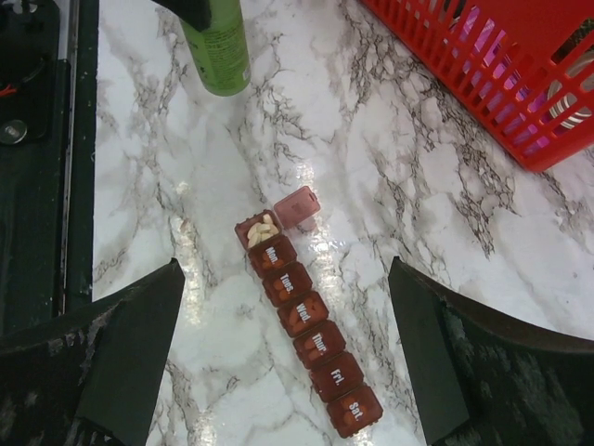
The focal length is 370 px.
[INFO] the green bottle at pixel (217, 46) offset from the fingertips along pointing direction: 21.6 centimetres
